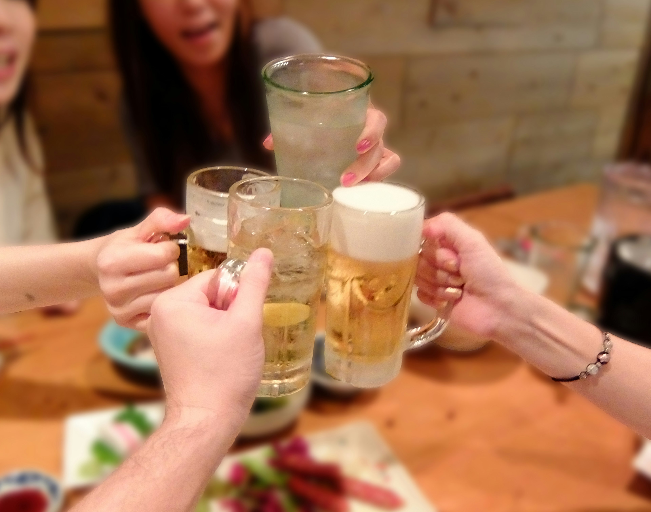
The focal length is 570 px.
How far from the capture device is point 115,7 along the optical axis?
168cm

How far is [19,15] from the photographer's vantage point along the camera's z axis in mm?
1566

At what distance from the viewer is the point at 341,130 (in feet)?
1.99

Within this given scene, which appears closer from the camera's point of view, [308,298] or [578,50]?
[308,298]

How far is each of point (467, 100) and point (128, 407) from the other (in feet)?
7.99

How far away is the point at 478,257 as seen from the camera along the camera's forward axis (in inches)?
26.9

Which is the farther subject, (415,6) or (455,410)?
(415,6)

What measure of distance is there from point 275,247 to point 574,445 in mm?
877

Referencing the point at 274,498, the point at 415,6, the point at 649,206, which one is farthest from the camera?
the point at 415,6

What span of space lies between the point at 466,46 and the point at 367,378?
2.56 metres

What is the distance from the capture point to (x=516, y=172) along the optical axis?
11.2 ft

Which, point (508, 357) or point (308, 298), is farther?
point (508, 357)

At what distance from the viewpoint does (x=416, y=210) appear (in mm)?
585

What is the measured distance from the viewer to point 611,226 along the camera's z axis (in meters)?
1.69

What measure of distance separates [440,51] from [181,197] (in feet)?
4.90

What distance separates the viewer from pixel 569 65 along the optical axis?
3273 millimetres

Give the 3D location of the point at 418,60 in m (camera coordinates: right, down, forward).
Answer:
(0.44, -0.93, 2.72)

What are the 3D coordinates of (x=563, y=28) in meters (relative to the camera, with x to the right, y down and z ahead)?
(1.30, -1.25, 3.13)

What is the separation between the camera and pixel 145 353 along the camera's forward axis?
4.23 feet

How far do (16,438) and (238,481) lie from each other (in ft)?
1.45

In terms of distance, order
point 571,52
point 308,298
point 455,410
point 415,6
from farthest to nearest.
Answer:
point 571,52 > point 415,6 > point 455,410 > point 308,298

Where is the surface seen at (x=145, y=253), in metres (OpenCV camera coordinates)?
(-0.20, 0.00, 0.63)

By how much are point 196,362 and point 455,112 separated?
2735mm
